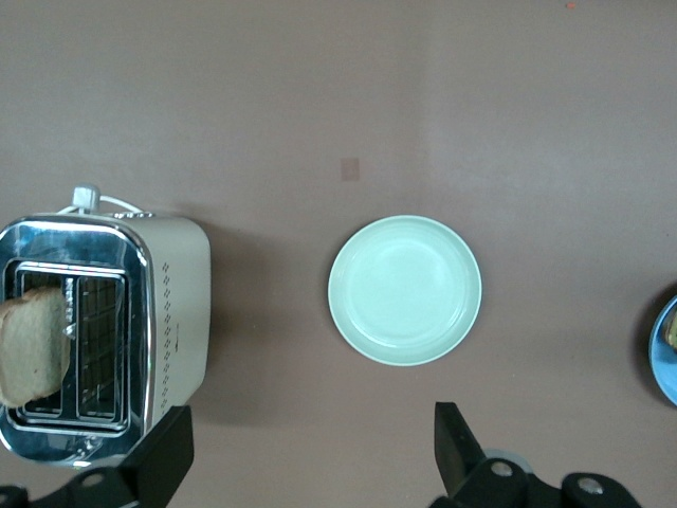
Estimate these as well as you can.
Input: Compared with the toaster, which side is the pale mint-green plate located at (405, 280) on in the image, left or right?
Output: right
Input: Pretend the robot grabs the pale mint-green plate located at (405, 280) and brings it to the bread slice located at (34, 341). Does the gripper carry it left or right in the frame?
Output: left
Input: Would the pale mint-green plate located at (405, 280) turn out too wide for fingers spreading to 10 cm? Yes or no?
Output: yes
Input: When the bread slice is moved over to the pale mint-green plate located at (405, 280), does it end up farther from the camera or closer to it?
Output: farther
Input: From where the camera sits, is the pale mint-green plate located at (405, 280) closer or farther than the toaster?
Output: farther
